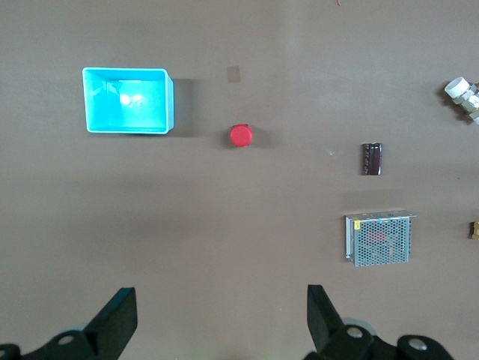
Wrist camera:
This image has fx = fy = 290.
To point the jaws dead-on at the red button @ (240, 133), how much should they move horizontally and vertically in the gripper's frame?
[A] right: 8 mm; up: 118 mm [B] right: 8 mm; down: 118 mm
[A]
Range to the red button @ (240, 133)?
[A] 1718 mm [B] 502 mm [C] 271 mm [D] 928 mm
[B]
